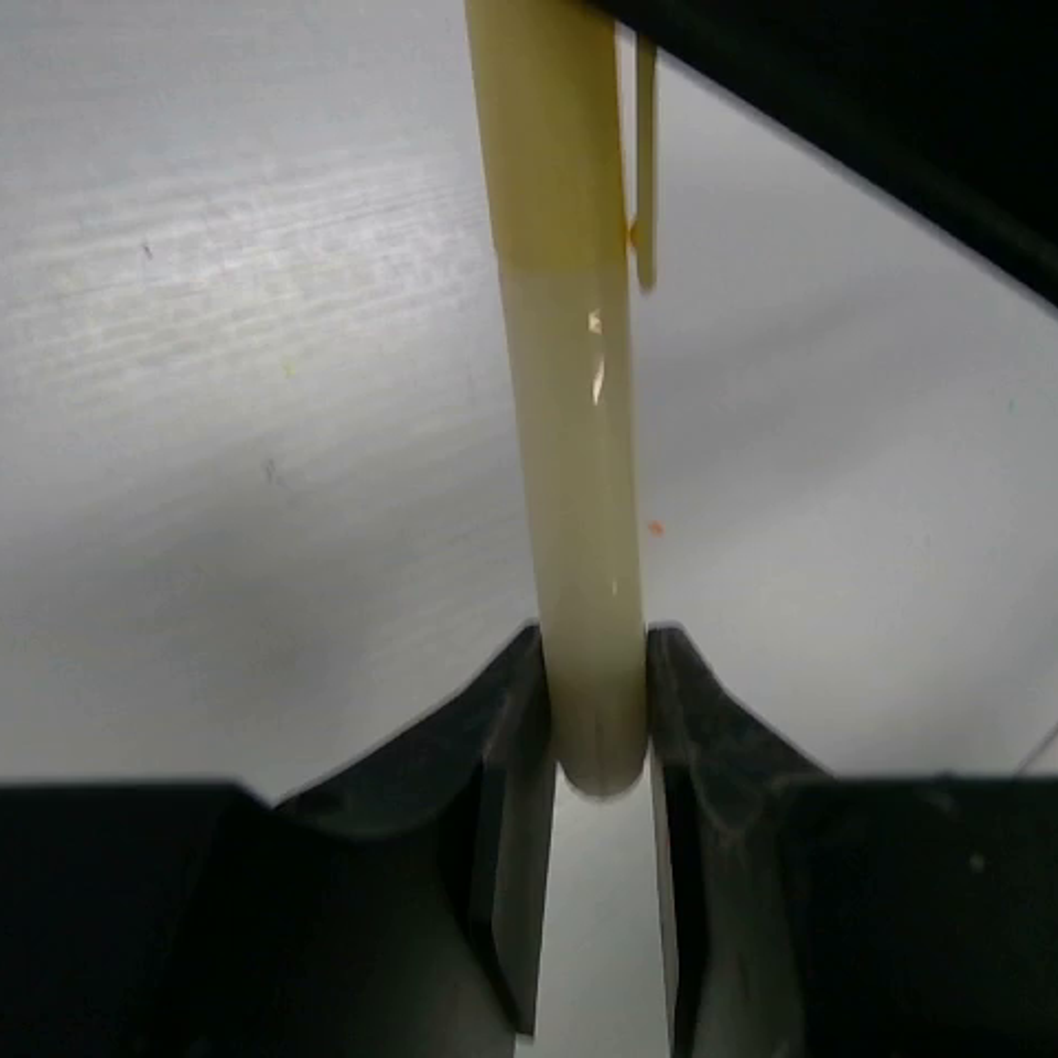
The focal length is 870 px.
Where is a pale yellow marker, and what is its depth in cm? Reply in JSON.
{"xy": [545, 54], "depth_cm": 9.4}
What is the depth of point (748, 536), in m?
0.25
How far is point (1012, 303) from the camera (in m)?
0.35
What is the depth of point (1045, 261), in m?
0.07
